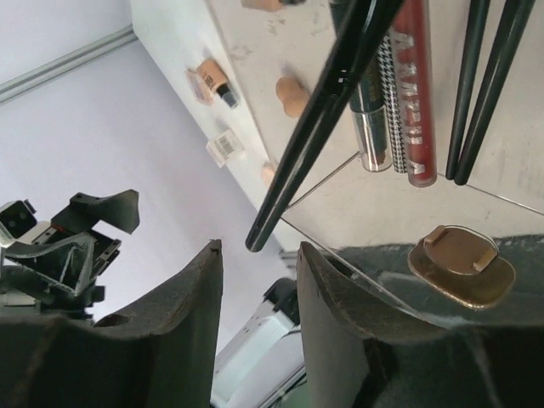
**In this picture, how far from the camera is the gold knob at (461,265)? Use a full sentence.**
The camera's distance to the gold knob at (461,265) comes out to 143 mm.

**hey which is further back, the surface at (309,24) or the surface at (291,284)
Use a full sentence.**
Seen from the camera, of the surface at (309,24) and the surface at (291,284) the further one is the surface at (291,284).

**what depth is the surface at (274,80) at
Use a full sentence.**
In this image, the depth of the surface at (274,80) is roughly 529 mm.

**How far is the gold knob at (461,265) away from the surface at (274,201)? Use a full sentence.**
Going straight from the gold knob at (461,265) to the surface at (274,201) covers 84 mm.

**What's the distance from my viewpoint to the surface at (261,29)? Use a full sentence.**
From the lens, the surface at (261,29) is about 481 mm away.

